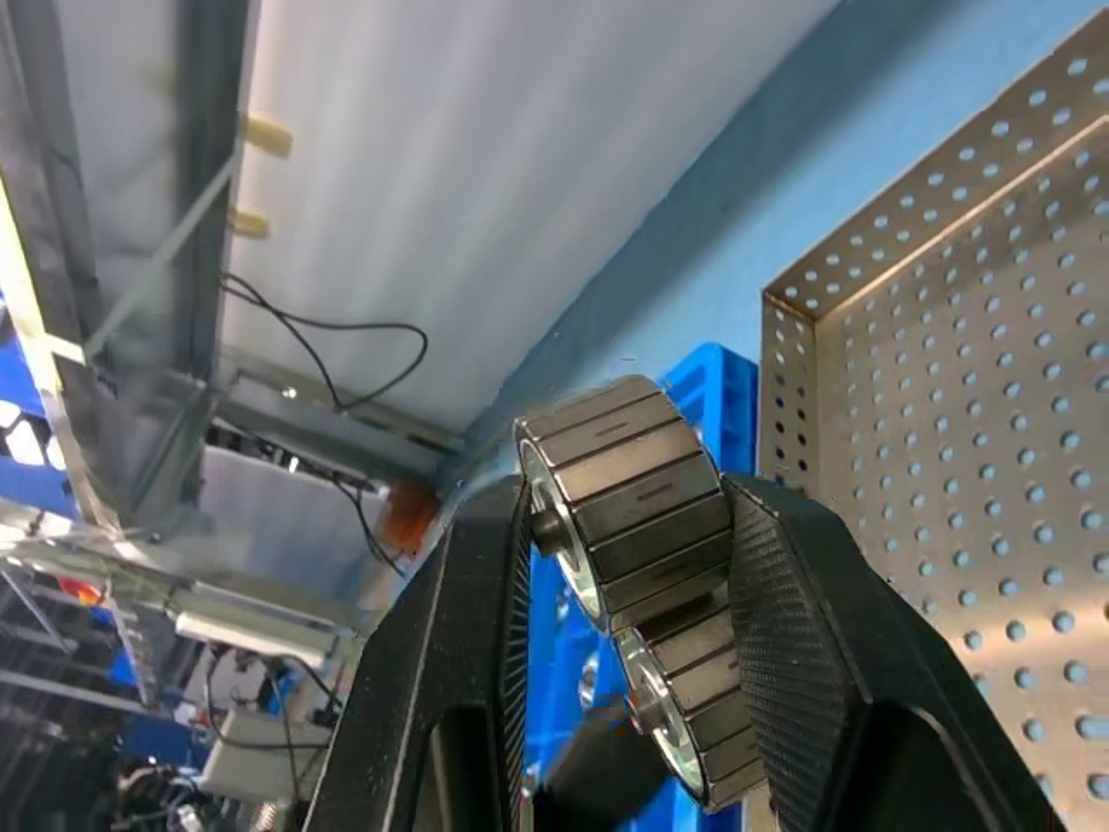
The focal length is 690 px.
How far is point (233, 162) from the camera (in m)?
0.633
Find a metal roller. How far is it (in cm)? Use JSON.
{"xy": [629, 510], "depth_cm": 9.1}
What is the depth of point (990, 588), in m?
0.237
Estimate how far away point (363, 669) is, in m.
0.065
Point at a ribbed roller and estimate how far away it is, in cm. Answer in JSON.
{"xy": [687, 697], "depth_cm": 9.9}
